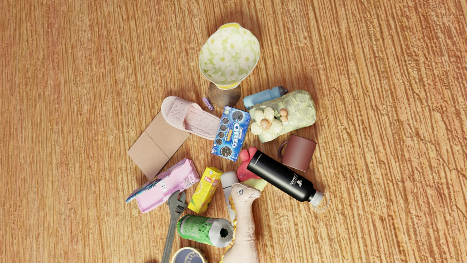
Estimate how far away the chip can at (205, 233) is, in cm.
91.5
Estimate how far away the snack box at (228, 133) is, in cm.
98.1
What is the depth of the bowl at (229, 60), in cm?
100.8
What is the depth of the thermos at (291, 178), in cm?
89.1
